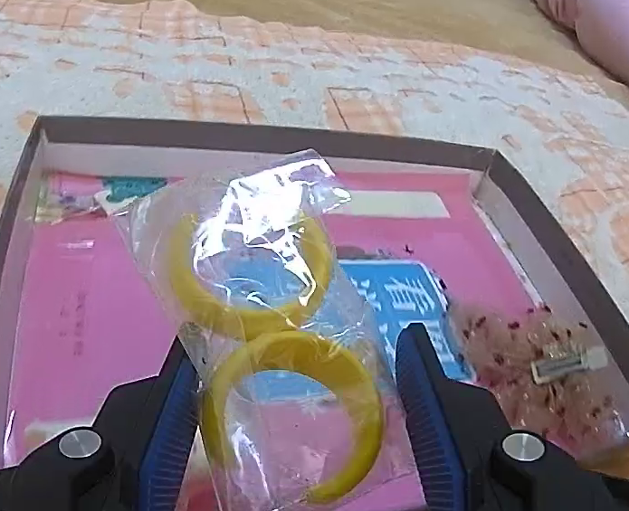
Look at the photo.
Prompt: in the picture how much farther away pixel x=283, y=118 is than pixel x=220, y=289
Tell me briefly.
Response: Looks like 292mm.

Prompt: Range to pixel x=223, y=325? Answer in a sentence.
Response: I'd estimate 105mm.

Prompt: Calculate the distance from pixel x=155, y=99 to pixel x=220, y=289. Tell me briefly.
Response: roughly 312mm

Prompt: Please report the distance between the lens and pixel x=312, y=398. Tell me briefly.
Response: Around 103mm.

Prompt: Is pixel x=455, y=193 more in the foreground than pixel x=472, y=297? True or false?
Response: False

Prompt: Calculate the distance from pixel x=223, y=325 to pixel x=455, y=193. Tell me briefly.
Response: approx 301mm

